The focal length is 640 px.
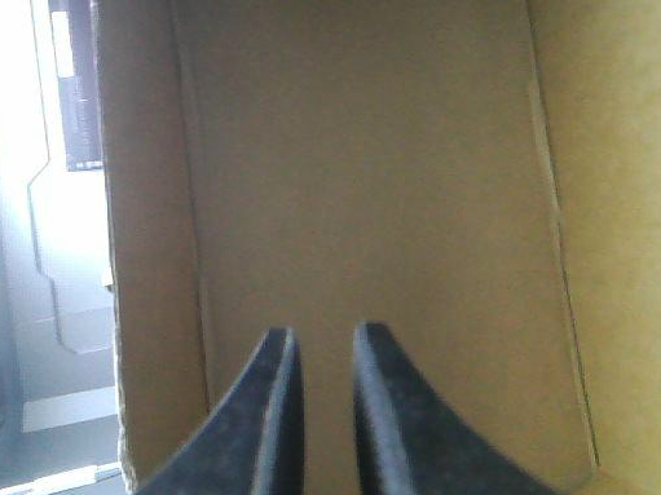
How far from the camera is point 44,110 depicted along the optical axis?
3.845 meters

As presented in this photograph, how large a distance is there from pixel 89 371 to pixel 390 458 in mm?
4529

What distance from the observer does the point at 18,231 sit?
12.930 feet

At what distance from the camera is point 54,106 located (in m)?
3.867

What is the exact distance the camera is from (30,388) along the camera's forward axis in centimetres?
415.4

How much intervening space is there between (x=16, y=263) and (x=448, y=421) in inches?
170.93

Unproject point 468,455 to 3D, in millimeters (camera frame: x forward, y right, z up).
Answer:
(76, 16, -24)

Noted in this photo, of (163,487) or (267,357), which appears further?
(267,357)

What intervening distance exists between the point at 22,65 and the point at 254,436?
432.0cm

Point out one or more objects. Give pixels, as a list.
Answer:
- box floor [361, 146]

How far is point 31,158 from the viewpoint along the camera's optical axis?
12.803 feet

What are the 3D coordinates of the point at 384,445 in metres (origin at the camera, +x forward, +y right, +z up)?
(0.082, 0.007, -0.025)

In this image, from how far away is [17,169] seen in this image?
12.762 ft

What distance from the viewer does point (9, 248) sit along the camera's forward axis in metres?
3.936

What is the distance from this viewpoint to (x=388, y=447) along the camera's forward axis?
0.081 metres

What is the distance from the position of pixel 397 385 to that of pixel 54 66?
425.8cm
